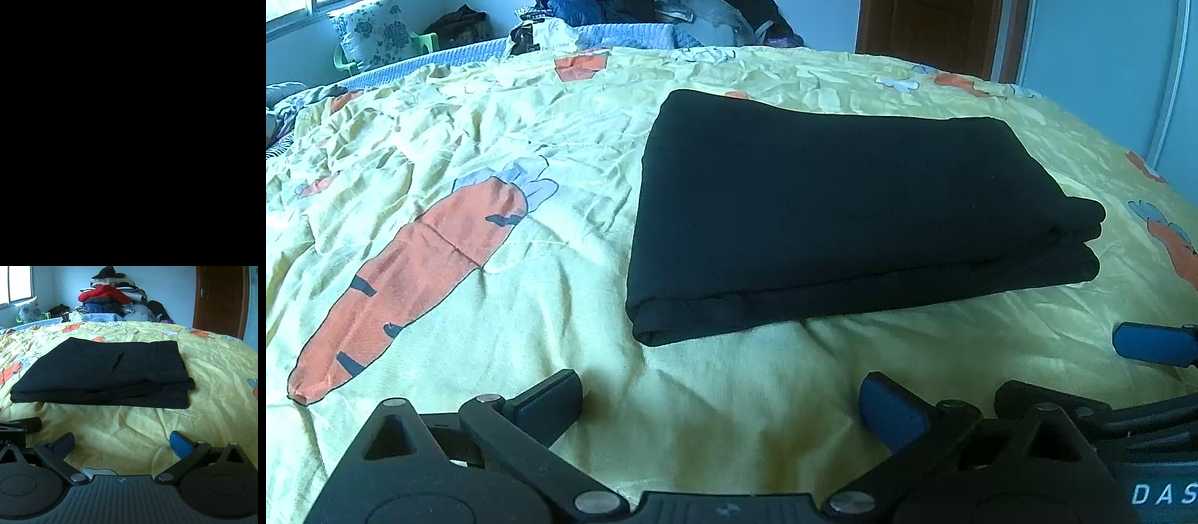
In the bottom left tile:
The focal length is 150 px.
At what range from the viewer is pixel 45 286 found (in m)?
1.93

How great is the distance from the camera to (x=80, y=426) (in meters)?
0.16

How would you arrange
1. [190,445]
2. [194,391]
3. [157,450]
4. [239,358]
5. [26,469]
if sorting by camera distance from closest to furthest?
[26,469] < [190,445] < [157,450] < [194,391] < [239,358]

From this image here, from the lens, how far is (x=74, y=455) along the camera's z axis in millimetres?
127

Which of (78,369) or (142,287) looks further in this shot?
(142,287)

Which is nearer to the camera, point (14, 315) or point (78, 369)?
point (78, 369)

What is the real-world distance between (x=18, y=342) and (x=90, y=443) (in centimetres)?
58.8

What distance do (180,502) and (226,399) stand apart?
0.20m

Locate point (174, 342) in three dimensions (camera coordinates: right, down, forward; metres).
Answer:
(0.088, -0.101, 0.266)

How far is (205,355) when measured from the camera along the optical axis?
0.33 meters

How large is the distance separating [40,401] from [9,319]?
7.889 feet

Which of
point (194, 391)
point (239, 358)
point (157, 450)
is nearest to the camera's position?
point (157, 450)

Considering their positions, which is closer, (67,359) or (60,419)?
(60,419)

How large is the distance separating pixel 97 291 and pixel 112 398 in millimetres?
1891

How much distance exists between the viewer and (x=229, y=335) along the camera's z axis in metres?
1.90

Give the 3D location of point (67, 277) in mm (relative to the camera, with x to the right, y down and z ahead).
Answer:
(-1131, -2254, 1979)

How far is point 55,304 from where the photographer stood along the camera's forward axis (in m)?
2.33

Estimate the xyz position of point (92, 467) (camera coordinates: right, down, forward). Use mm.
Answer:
(-32, 64, 118)

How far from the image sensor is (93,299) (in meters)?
1.57

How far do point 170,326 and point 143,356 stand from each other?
1.506 feet

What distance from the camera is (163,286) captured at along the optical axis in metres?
1.83

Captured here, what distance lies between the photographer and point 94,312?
1.57 metres

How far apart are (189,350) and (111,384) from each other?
0.872 feet
